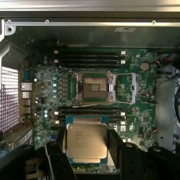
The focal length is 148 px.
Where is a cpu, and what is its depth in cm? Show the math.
Position in the image: (87, 141)
Edges: (86, 116), (86, 162)
Apparent span = 162 - 116 = 46 px
True span: about 4.2 cm
Depth = focal length * true span / apparent span = 148 * 4.2 / 46 = 13.5 cm
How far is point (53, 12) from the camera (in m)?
0.192
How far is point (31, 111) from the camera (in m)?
0.345
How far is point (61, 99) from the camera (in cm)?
34.8
